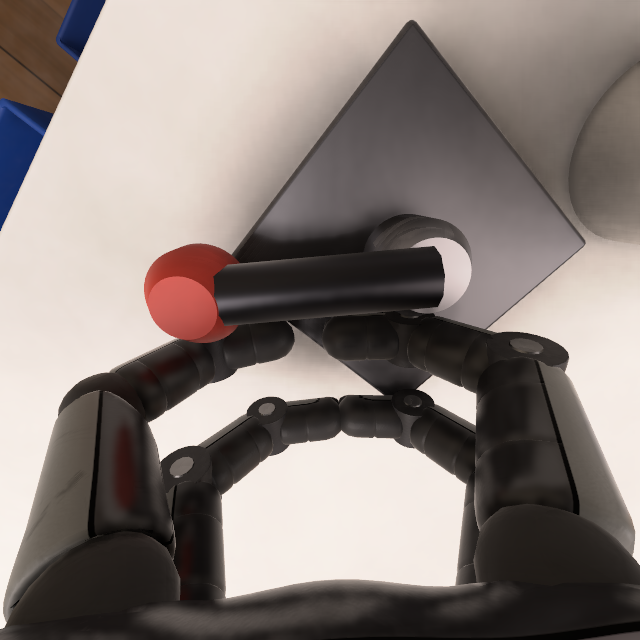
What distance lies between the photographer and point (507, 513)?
0.042 meters

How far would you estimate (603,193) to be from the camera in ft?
0.371

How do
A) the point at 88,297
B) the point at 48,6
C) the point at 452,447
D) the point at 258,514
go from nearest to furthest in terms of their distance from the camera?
1. the point at 452,447
2. the point at 88,297
3. the point at 258,514
4. the point at 48,6

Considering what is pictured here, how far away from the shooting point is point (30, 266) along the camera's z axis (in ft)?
0.447

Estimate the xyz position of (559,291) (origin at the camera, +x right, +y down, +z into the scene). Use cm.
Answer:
(11.6, -1.4, 14.5)

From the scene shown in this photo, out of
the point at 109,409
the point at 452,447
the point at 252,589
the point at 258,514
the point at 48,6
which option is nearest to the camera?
the point at 109,409

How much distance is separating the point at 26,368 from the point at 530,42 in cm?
26.6

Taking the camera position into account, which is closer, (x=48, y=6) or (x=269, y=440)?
(x=269, y=440)

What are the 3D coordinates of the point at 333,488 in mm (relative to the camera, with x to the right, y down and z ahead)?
(9, 109, 195)

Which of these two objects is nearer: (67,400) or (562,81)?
(67,400)

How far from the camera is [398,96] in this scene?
85 millimetres

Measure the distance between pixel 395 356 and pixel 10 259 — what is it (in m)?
0.173

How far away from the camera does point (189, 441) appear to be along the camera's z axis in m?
0.177

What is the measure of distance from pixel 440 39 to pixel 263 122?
7.0 centimetres

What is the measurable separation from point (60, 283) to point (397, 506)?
23.3 cm

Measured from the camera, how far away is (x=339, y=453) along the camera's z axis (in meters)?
0.183

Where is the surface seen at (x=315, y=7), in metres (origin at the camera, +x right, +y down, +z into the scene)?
(-0.002, -0.108, 0.104)

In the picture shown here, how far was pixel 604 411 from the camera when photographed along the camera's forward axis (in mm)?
174

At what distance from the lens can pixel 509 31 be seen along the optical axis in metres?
0.107

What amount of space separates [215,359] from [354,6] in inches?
5.11

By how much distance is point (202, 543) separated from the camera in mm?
74

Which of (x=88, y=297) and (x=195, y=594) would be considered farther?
(x=88, y=297)

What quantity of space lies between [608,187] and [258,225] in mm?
128
